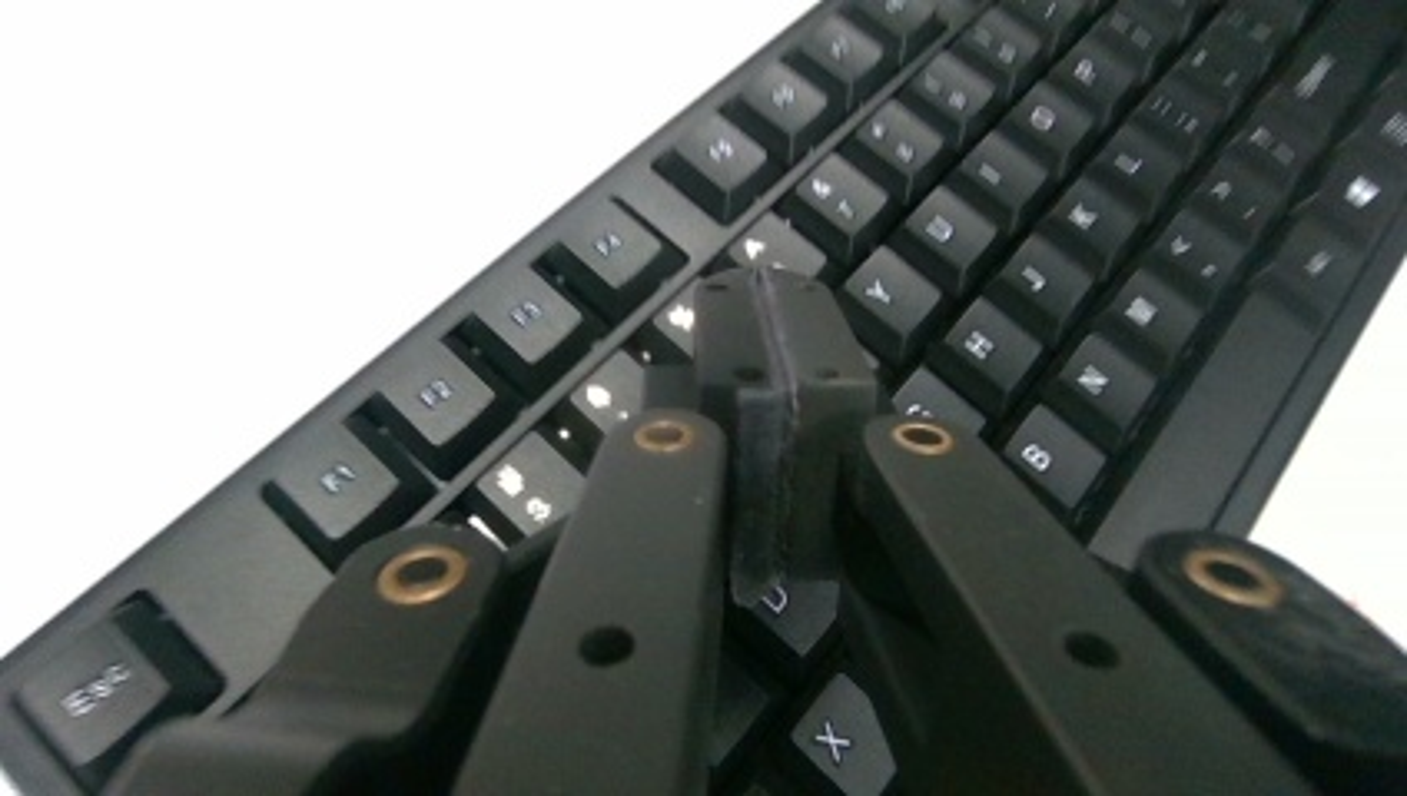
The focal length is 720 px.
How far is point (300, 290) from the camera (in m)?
0.137
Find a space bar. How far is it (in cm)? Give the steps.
Location: (1176, 492)
Edge pixels: (1172, 418), (1242, 463)
Span in the image = √((1242 - 1172)² + (463 - 418)²) = 83 px
Actual span ≈ 1.4 cm
Distance from the camera = focal length · actual span / span in the image = 720 · 1.4 / 83 = 12.1 cm
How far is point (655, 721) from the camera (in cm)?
4.6
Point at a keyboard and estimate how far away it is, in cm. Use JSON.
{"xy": [214, 588], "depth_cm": 10.0}
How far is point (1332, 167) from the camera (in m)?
0.150
